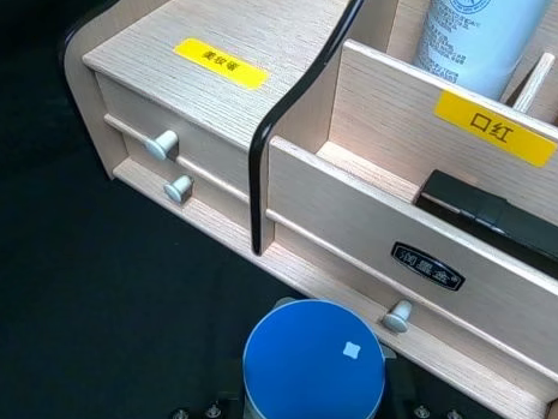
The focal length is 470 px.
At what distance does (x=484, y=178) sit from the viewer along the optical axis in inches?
8.27

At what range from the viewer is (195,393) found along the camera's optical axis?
21.8 cm

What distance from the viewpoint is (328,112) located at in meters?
0.235

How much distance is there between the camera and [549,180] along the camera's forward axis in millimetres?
192

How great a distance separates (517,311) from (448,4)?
0.120 m

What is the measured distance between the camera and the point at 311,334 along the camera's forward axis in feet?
0.527

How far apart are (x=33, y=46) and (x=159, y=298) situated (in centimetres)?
24.6

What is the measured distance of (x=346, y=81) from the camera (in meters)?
0.221

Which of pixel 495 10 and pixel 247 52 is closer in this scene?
pixel 495 10

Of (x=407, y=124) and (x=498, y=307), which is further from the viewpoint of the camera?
(x=407, y=124)

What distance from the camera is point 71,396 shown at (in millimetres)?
216

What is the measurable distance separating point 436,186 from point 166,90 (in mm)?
131

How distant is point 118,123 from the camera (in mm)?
260

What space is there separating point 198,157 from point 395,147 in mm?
97

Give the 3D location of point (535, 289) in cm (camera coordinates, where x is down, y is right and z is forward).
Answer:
(2.8, 8.9, 15.9)

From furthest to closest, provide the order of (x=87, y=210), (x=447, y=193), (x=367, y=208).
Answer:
1. (x=87, y=210)
2. (x=447, y=193)
3. (x=367, y=208)

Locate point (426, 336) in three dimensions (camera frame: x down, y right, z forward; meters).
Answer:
(0.064, 0.074, 0.231)

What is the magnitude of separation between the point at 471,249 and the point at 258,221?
0.102 m

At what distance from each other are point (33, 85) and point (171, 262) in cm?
18.5

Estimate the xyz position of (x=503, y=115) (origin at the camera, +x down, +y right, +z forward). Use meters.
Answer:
(-0.037, 0.089, 0.185)

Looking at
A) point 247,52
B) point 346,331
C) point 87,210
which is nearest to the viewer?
point 346,331

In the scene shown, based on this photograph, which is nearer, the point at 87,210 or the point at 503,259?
the point at 503,259

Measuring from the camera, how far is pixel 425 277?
19.1 centimetres
